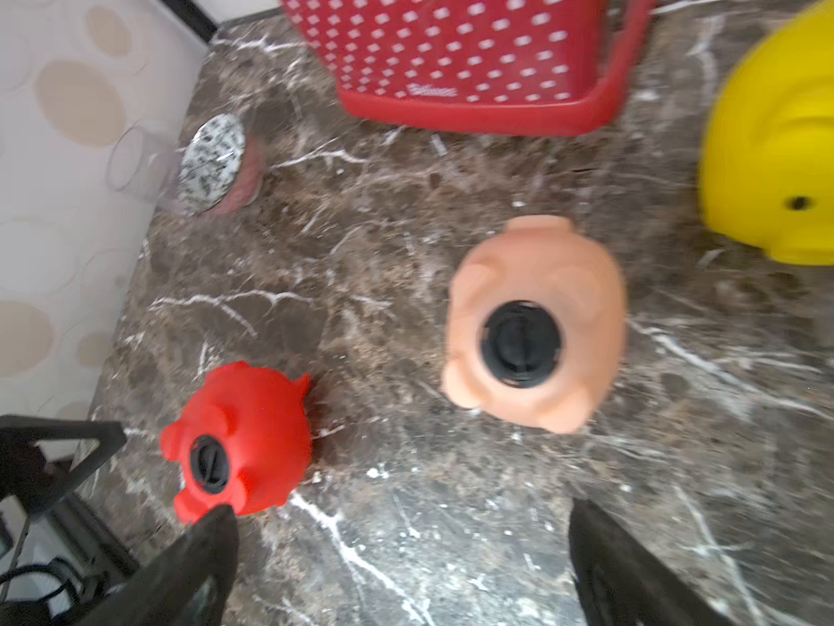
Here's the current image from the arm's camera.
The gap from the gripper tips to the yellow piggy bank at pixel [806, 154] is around 221 mm.
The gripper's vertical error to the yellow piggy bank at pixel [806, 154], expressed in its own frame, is 78 mm up.
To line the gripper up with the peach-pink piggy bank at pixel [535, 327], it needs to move 69 mm to the right.
